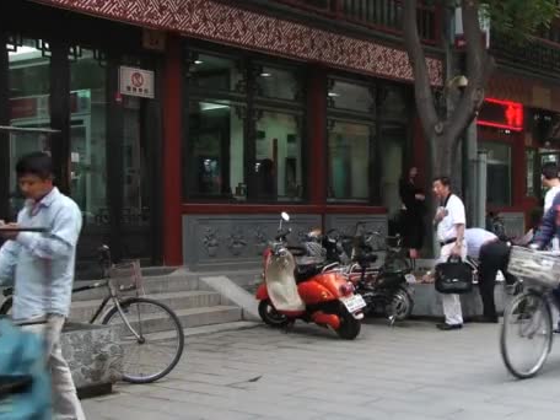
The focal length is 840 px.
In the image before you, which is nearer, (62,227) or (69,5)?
(62,227)

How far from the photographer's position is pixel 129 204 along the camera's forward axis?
11958 mm

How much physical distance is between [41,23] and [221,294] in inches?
166

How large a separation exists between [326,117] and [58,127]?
544cm

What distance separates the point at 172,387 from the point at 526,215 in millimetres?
15484

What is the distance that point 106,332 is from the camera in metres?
6.57

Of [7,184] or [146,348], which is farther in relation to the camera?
[7,184]

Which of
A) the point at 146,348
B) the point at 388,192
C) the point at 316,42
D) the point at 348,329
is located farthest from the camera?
the point at 388,192

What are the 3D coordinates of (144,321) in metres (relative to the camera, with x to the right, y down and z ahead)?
(-1.13, 0.92, 6.99)

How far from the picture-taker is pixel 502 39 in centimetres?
1860

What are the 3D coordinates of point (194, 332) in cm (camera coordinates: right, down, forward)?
(-101, 145, 995)

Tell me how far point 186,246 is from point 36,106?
2.96 meters

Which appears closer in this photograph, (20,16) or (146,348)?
(146,348)

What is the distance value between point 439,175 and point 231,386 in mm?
5704

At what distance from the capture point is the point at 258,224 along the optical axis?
1354 centimetres

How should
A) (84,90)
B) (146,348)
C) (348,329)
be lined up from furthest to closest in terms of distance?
(84,90) → (348,329) → (146,348)

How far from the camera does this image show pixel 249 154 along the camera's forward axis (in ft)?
44.9

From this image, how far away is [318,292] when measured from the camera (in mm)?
9381

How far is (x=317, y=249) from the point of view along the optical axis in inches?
436

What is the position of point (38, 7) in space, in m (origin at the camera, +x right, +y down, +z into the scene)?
(-3.07, -2.57, 10.74)

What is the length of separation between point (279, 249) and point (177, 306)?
1.78m

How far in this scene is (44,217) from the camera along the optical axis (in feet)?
16.2

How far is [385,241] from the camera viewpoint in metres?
15.2
